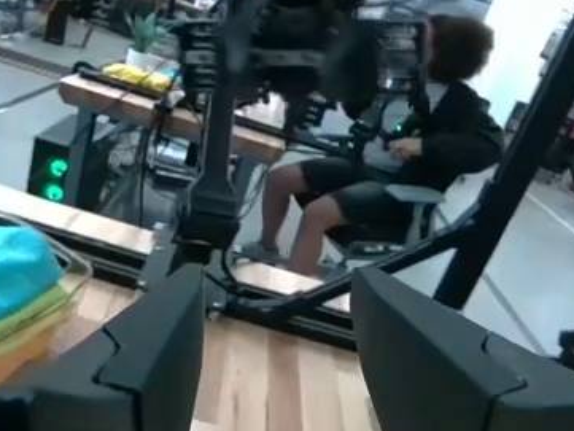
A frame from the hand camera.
- Say the depth of the spot at (404, 45). Round it.
- 0.4 metres
- Distance of the spot at (452, 145) from camera < 4 metres? Yes or no?
- yes
- what is distance of the spot at (428, 207) to the camera
Round it.
- 1.9 metres
- What depth does the camera see the spot at (352, 199) at? Round it.
- 1.9 metres
- I need to know: is the spot at (283, 66) over 0.3 metres from the camera? Yes or no?
- yes
- What's the z-distance of the spot at (333, 228) from the camera? Round it.
- 1.9 metres
- Work out how far the spot at (352, 199) is from the spot at (404, 45). Round it.
- 1.5 metres
